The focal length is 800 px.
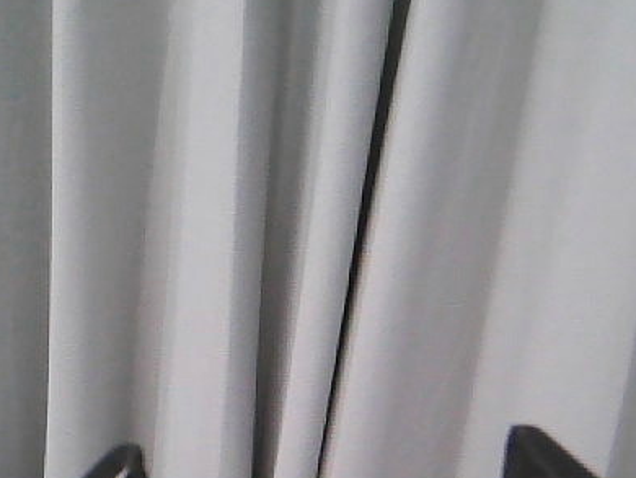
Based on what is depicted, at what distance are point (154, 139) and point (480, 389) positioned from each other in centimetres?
34.9

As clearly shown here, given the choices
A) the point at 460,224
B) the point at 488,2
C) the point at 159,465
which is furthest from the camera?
the point at 159,465

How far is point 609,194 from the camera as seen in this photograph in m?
0.621

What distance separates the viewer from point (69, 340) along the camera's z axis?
2.206 feet

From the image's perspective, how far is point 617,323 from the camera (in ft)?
2.066

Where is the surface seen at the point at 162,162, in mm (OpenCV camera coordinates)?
(-128, -63, 664)

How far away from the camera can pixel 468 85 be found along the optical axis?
62.4 cm

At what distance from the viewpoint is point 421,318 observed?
2.146ft

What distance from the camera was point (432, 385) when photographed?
67.8cm

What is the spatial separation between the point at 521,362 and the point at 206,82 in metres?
0.343

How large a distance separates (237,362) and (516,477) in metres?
0.563

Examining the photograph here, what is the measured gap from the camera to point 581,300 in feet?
2.102

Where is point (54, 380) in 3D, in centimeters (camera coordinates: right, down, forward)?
(-22.2, 12.0, 67.6)

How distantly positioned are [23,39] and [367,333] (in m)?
0.361

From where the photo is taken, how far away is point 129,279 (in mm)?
691

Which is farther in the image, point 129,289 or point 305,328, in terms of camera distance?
point 129,289

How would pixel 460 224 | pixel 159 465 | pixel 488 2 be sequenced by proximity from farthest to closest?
pixel 159 465 > pixel 460 224 > pixel 488 2

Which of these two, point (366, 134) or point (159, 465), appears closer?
point (366, 134)

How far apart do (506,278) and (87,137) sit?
359 millimetres

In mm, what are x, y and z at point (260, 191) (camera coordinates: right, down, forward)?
(-46, -37, 638)

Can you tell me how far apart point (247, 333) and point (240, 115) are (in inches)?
6.96

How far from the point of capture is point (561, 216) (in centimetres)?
64.0

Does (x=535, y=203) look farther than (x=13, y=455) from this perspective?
No
